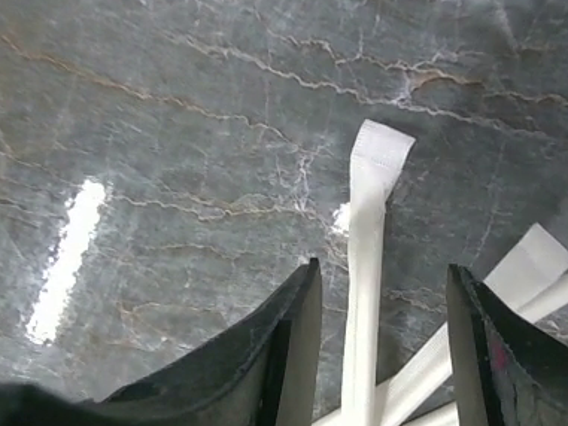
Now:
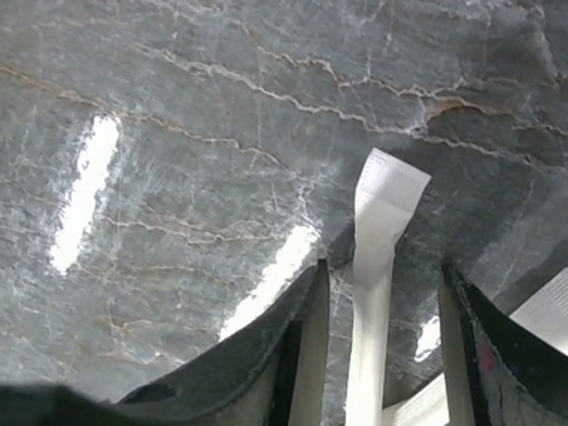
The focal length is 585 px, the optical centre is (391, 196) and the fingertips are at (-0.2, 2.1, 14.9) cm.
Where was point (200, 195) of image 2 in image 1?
[212, 171]
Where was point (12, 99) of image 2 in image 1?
[50, 85]
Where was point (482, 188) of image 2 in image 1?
[459, 153]
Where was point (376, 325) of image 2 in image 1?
[369, 295]
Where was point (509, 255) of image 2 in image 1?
[486, 217]
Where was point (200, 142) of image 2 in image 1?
[214, 119]
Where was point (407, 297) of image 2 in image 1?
[397, 264]
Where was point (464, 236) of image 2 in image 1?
[445, 200]
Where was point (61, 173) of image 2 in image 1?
[88, 155]
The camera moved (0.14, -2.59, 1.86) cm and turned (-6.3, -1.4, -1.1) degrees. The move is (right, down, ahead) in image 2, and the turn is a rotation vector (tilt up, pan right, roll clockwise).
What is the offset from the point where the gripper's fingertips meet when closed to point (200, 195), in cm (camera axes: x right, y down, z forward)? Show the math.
Same point in image 1: (212, 171)
Lens distortion: small
With the camera's turn undone = (212, 171) rotated by (6.3, 1.4, 1.1) degrees = (227, 103)
Disparity in y = 103 - 195 = -92 px
Pixels from centre = 103 - 196 = -93 px
Depth = (focal length * move down - pixels from centre * move ahead) / disparity = (585 * (-2.59) - (-93) * 1.86) / (-92) = (-1515.15 - (-172.98)) / (-92) = -1342.17 / (-92) = 14.6 cm
Right of the camera = (x - centre x) * depth / focal length = (200 - 391) * 14.6 / 585 = -4.8 cm
Down from the camera = (y - centre y) * depth / focal length = (195 - 196) * 14.6 / 585 = 0.0 cm
From the fingertips = (right, down, depth) - fingertips = (-4.8, 0.0, 14.6) - (-0.2, 2.1, 14.9) = (-4.6, -2.1, -0.3) cm
If I closed now, would that point be between the fingertips? maybe
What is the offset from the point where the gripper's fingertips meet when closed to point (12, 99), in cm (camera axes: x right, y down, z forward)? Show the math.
Same point in image 1: (50, 85)
Lens distortion: small
With the camera's turn undone = (50, 85) rotated by (6.3, 1.4, 1.1) degrees = (63, 12)
Disparity in y = 12 - 99 = -87 px
Pixels from centre = 12 - 196 = -184 px
Depth = (focal length * move down - pixels from centre * move ahead) / disparity = (585 * (-2.59) - (-184) * 1.86) / (-87) = (-1515.15 - (-342.24)) / (-87) = -1172.91 / (-87) = 13.5 cm
Right of the camera = (x - centre x) * depth / focal length = (12 - 391) * 13.5 / 585 = -8.7 cm
Down from the camera = (y - centre y) * depth / focal length = (99 - 196) * 13.5 / 585 = -2.2 cm
From the fingertips = (right, down, depth) - fingertips = (-8.7, -2.2, 13.5) - (-0.2, 2.1, 14.9) = (-8.5, -4.3, -1.4) cm
If I closed now, would that point be between the fingertips? no
